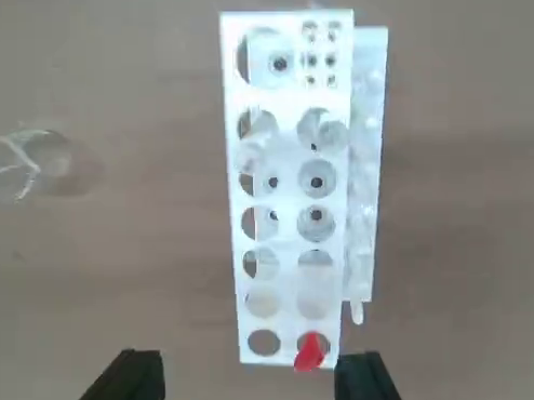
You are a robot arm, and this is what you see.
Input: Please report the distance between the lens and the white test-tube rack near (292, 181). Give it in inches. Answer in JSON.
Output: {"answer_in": 9.5}
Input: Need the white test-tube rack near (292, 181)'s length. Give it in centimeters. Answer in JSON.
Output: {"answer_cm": 19.9}
